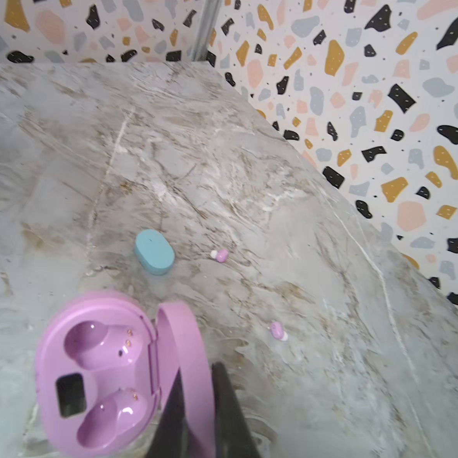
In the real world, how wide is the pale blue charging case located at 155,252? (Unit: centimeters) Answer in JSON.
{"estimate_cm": 4}
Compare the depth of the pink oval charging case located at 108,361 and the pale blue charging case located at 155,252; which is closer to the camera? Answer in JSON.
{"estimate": "pink oval charging case"}
